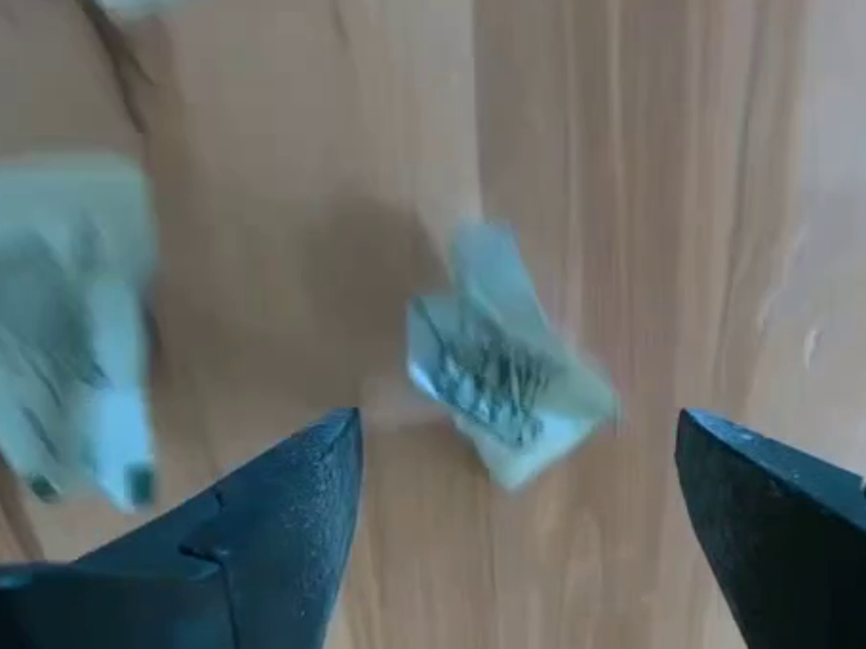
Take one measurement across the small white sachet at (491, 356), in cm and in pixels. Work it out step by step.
Physical size: about 2.2 cm
Endpoints: (431, 396), (547, 320)
Size in pixels = sqrt((547 - 431)^2 + (396 - 320)^2) = 139 px
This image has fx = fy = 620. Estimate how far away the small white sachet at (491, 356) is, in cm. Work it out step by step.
Distance = focal length * physical size / size in pixels = 620 * 2.2 / 139 = 9.8 cm
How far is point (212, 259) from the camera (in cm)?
10.1
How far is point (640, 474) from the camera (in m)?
0.13
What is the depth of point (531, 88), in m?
0.10
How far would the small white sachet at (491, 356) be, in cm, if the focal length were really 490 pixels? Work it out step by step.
Distance = focal length * physical size / size in pixels = 490 * 2.2 / 139 = 7.8 cm
